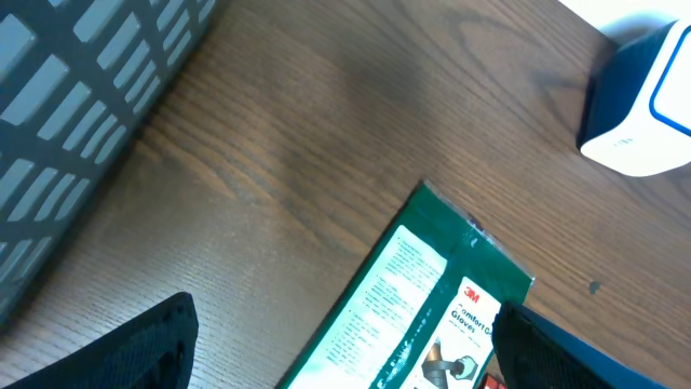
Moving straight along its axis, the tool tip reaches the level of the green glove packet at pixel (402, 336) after 12.2 centimetres.
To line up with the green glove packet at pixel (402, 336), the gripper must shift right.
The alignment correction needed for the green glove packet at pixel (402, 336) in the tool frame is 4.1 centimetres to the right and 14.3 centimetres down.
